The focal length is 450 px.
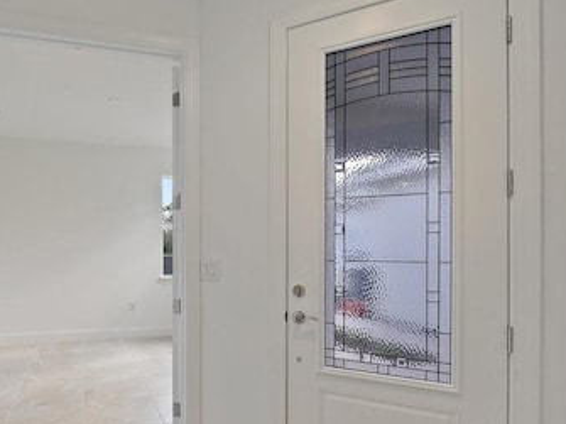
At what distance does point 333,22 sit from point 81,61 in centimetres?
208

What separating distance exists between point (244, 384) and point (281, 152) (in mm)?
1187

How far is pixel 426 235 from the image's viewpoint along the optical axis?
202cm

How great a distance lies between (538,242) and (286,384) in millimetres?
1173

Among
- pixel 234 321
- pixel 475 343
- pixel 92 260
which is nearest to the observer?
pixel 475 343

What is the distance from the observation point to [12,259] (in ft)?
16.9

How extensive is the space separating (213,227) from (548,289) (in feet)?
4.73

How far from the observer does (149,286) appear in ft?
20.1

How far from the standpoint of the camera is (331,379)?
2.10 metres

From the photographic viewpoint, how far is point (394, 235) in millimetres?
2059

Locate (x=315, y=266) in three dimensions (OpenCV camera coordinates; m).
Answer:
(0.13, 0.26, 2.15)

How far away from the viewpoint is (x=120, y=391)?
11.7ft

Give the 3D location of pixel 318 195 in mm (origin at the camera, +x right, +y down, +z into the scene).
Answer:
(140, -69, 2176)

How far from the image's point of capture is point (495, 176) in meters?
1.93

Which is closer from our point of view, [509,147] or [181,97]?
[509,147]

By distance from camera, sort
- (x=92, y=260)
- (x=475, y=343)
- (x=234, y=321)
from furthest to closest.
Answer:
(x=92, y=260), (x=234, y=321), (x=475, y=343)

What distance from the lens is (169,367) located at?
4.42 m

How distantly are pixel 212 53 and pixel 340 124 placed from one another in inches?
33.4

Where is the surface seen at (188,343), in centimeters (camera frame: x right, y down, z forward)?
(-53, 73, 237)

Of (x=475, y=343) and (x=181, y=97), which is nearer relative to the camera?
(x=475, y=343)

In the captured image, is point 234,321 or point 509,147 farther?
point 234,321

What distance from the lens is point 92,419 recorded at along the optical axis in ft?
9.37

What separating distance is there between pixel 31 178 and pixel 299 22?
4.53 meters
